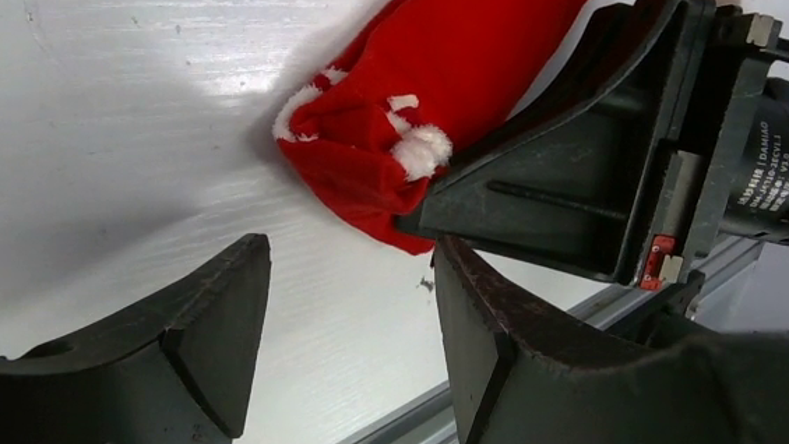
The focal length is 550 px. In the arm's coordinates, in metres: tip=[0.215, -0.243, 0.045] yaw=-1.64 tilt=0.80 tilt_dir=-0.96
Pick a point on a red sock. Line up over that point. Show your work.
Red sock: pixel (434, 73)
Where the gripper would land: (277, 196)
Gap right in the picture ≈ 0.059 m
Gap up in the picture ≈ 0.033 m
Picture right, in the arm's axes = (cos(yaw), sin(yaw)) = (cos(-1.64), sin(-1.64)) = (-0.069, -0.998)
Picture up, in the arm's axes = (-sin(yaw), cos(yaw)) = (0.998, -0.069)
Move = gap right × picture right + gap up × picture up = 0.059 × (-0.069, -0.998) + 0.033 × (0.998, -0.069) = (0.029, -0.061) m
Goal = tip + move = (0.215, -0.243) + (0.029, -0.061) = (0.244, -0.304) m
Distance to move = √(0.029² + (-0.061)²) = 0.068 m
Lined up already (within 0.02 m)? 0.068 ≥ 0.02, so no
